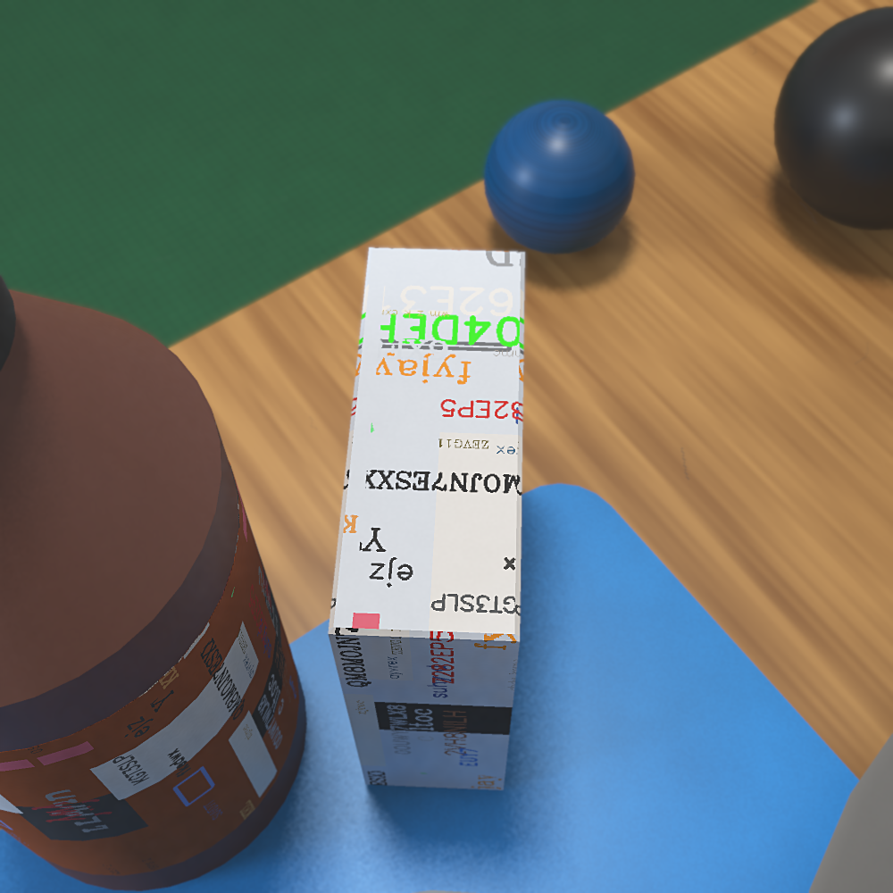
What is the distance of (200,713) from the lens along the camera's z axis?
0.18 m

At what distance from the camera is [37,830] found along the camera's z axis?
194 millimetres

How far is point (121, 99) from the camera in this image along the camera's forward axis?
5.144ft

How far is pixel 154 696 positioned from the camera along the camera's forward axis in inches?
6.48

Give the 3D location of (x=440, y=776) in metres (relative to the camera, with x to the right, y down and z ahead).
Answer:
(-0.001, 0.067, 0.238)

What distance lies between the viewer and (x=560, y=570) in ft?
0.89

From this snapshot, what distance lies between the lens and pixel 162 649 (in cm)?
15.8

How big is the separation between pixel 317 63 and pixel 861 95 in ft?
4.64

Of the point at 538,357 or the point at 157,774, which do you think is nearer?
the point at 157,774

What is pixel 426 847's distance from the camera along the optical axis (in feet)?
0.78

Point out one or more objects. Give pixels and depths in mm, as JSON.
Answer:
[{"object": "ball", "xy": [559, 177], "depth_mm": 291}]

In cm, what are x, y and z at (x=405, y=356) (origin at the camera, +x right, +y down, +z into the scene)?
(-0.7, -1.6, 20.2)

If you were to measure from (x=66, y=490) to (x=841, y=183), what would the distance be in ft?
0.73

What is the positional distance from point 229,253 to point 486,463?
4.213 feet

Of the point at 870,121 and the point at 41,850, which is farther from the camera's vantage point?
the point at 870,121

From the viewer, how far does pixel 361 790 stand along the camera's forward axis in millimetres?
245

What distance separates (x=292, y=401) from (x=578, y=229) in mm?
85

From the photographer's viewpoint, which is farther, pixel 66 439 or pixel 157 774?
pixel 157 774
